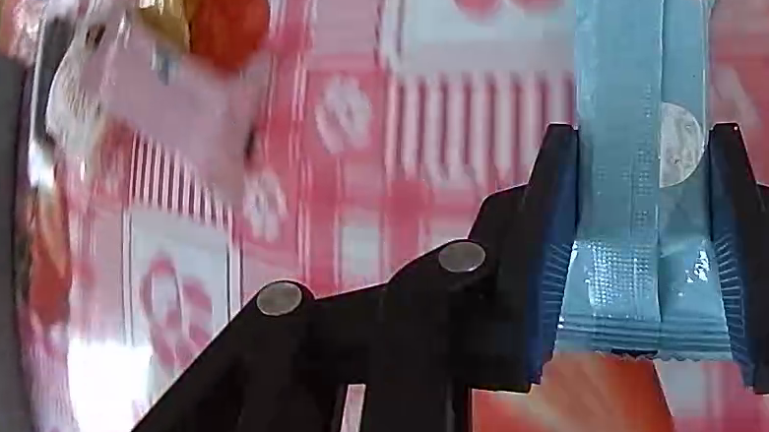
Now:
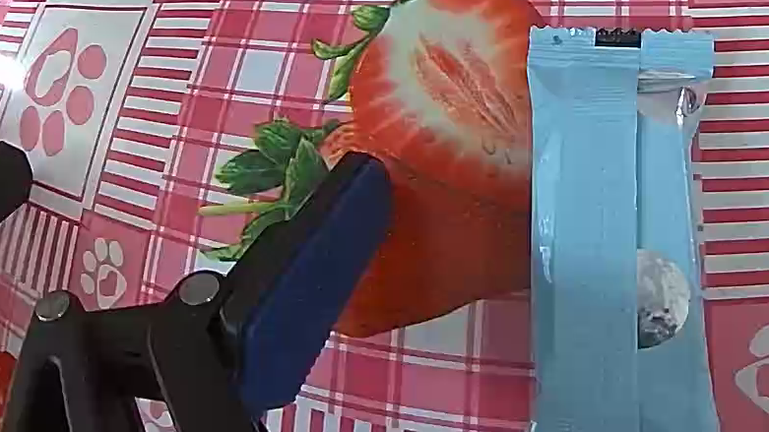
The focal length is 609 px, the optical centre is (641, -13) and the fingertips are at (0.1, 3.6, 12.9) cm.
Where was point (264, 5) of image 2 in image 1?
[343, 270]
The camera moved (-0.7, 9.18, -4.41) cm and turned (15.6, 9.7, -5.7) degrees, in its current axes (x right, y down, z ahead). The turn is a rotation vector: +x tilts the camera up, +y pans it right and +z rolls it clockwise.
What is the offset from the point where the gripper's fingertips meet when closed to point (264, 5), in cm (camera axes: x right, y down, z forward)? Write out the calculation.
Same point in image 1: (343, 270)
Lens distortion: too large to triangulate
Estimated depth ≈ 13.7 cm
Right of the camera ≈ -9.9 cm
Down from the camera ≈ 0.5 cm
Offset = (right, down, depth) - fingertips = (-9.9, 0.5, 13.7) - (0.1, 3.6, 12.9) = (-10.0, -3.1, 0.8) cm
Between the fingers? no
